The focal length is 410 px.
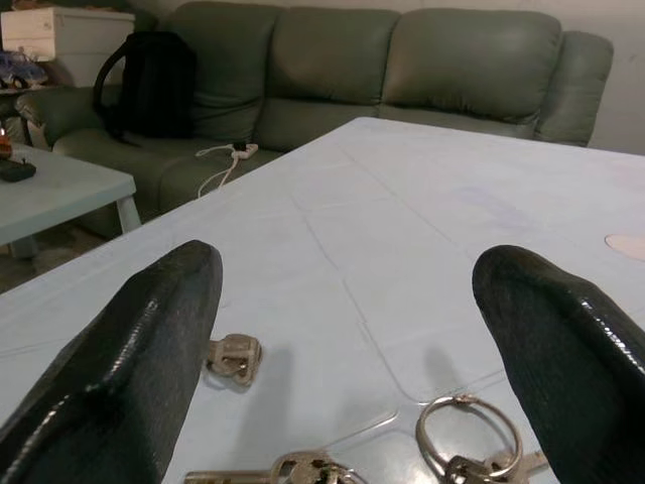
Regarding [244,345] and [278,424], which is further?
[244,345]

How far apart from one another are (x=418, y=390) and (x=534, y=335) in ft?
0.424

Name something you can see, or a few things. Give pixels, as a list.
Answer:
- metal ring (459,445)

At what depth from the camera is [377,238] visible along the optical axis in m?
0.338

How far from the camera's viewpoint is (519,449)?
0.167 metres

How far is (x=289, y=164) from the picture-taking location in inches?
19.69

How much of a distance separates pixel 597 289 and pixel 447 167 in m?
0.492

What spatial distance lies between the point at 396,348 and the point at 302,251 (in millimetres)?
116

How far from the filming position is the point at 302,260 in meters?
0.297

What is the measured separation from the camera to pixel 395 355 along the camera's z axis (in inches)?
8.45

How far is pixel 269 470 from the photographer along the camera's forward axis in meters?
0.153

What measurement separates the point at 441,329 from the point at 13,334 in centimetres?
23.3

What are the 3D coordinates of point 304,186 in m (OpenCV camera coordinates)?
(-0.017, -0.054, 0.438)

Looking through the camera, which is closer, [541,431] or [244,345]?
[541,431]

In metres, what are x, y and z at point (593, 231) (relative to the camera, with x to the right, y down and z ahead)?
(0.257, -0.004, 0.375)

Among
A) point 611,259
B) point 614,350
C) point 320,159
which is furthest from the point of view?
point 320,159

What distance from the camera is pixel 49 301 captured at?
0.769ft

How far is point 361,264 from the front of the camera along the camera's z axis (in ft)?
0.976
